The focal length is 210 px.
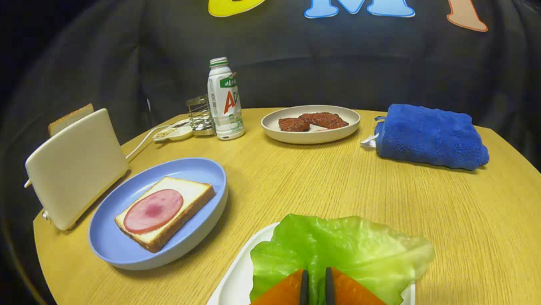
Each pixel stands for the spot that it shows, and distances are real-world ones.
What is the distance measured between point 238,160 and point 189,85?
673 mm

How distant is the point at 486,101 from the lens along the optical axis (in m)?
0.403

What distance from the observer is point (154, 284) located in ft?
0.482

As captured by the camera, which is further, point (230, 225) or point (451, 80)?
point (451, 80)

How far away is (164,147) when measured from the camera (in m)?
0.525

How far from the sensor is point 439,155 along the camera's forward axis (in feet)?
0.798

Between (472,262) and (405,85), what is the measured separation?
60.2 cm

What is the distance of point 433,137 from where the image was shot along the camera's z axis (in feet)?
0.806

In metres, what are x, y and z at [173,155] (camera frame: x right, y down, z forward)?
(-0.224, 0.000, 0.456)

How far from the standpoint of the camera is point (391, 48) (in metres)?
0.498

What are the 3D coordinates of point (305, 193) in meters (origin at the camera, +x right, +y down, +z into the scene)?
(0.039, 0.054, 0.241)

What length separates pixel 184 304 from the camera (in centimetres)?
12.7

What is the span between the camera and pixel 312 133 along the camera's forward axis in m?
0.352

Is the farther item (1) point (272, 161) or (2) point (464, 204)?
(1) point (272, 161)

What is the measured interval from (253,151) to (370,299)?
33.5cm

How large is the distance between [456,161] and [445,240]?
0.173 m

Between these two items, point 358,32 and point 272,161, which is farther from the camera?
point 358,32

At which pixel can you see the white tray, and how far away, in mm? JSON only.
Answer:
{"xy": [230, 290], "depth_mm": 129}

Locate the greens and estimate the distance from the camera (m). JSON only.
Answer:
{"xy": [342, 250], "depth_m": 0.137}
